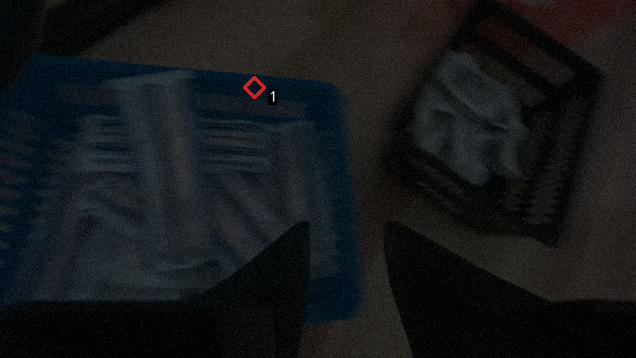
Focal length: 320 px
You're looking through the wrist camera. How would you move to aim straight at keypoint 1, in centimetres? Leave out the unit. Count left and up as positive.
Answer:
[4.2, 4.5]
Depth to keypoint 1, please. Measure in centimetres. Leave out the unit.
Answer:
15.4
